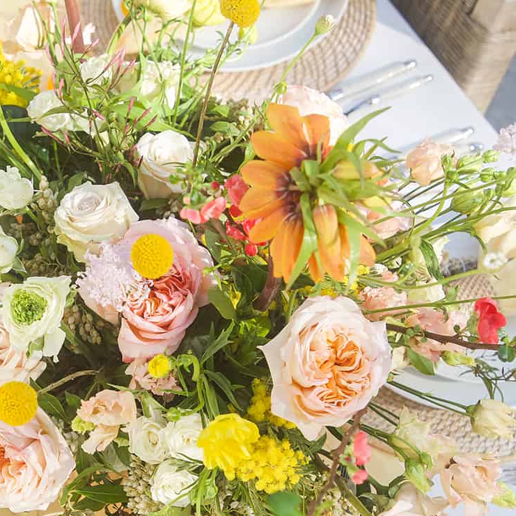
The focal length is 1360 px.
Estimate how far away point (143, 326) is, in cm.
94.3
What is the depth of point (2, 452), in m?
0.99
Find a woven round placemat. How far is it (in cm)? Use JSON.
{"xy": [253, 79], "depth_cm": 149.0}
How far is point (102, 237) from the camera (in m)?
0.97
